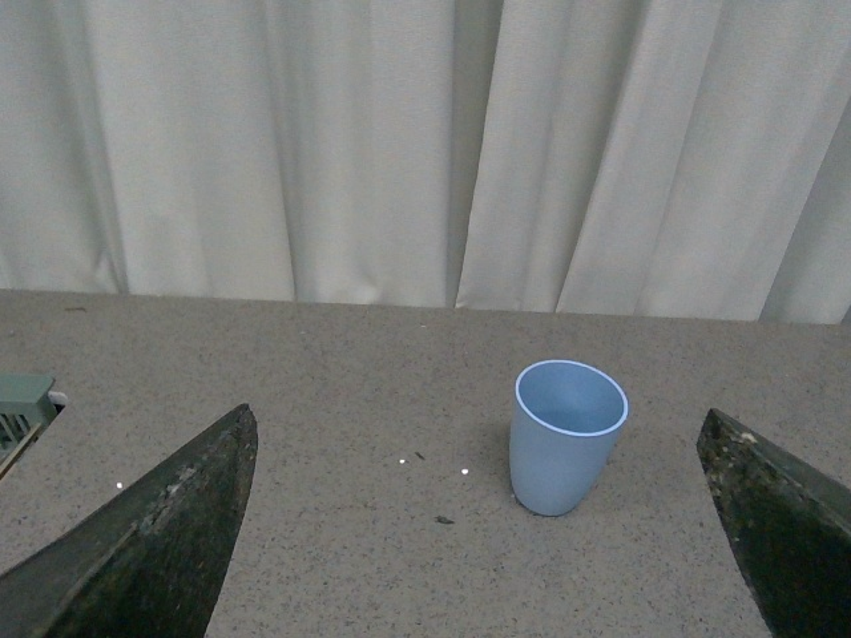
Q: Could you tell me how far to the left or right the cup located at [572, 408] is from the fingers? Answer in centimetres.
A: The lateral offset of the cup located at [572, 408] from the gripper fingertips is 10.6 cm right.
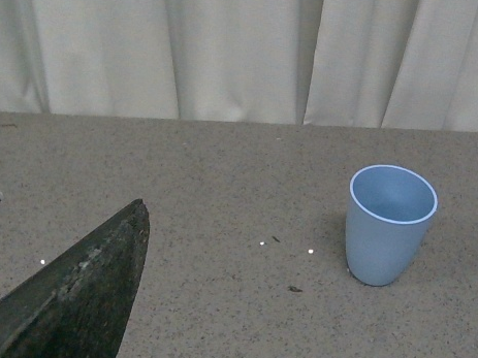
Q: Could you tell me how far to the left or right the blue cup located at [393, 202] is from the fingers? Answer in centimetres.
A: The lateral offset of the blue cup located at [393, 202] from the gripper fingertips is 10.7 cm right.
